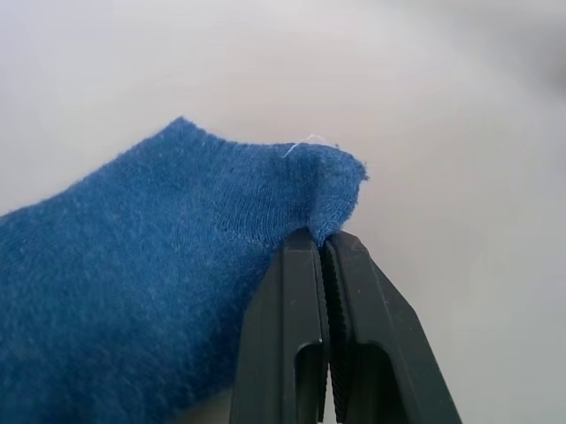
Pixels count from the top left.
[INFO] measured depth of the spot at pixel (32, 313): 8.7 centimeters
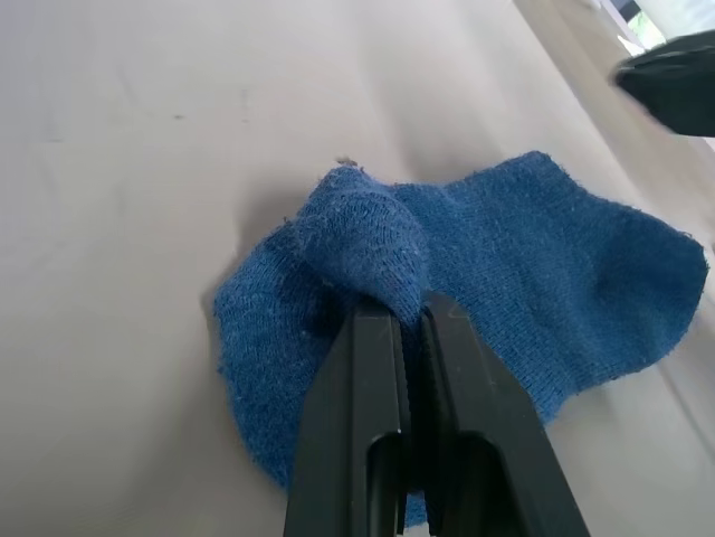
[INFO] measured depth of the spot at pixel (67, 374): 7.5 centimeters
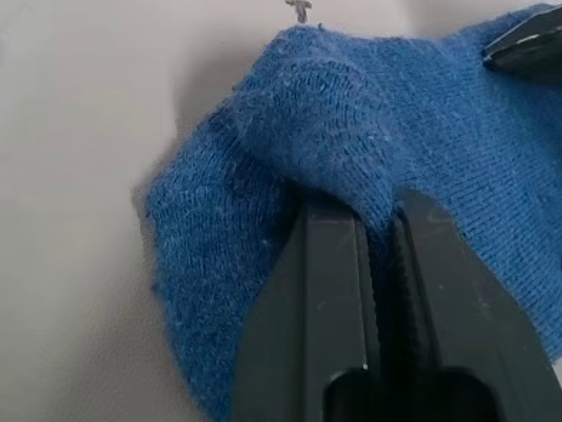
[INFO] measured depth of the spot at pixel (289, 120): 9.3 centimeters
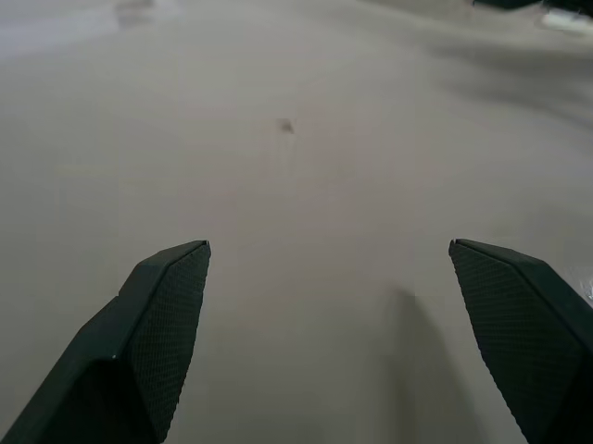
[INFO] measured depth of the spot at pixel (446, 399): 8.6 centimeters
